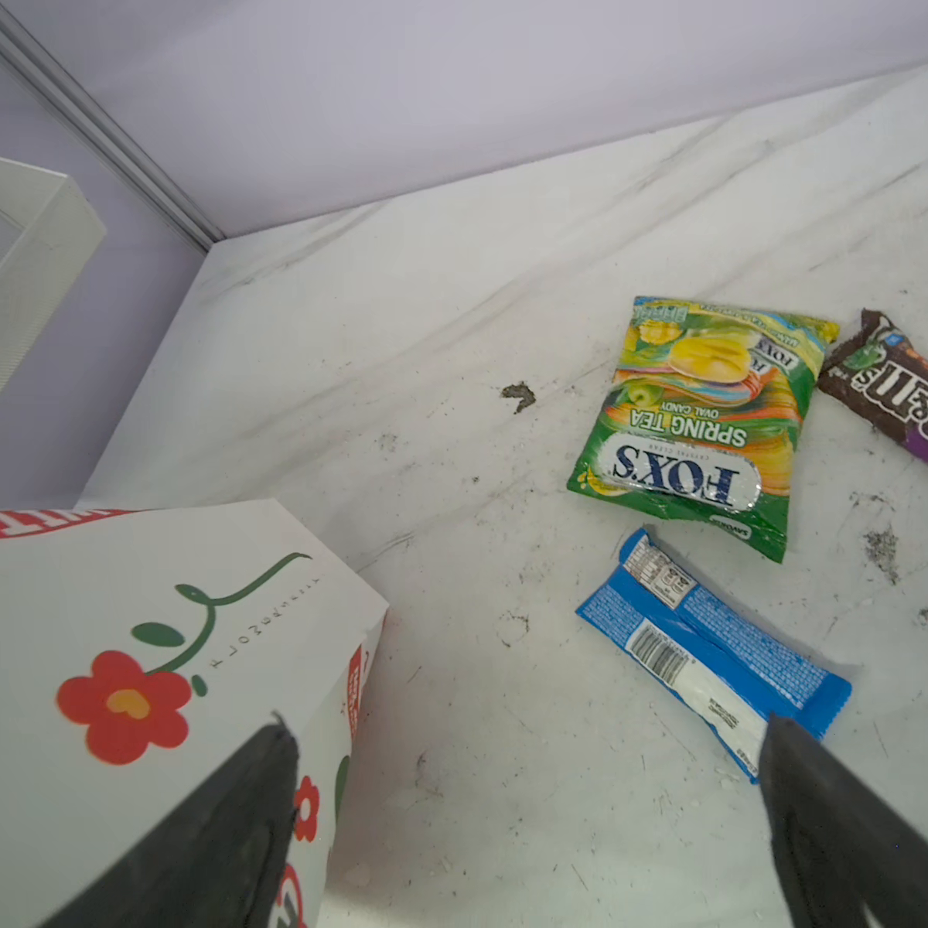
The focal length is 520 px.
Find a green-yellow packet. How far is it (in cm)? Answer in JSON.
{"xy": [694, 425], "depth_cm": 31.9}
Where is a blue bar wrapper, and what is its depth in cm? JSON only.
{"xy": [694, 642], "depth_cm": 28.1}
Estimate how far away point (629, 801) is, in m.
0.27
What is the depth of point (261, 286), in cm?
64.1
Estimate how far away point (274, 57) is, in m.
0.54
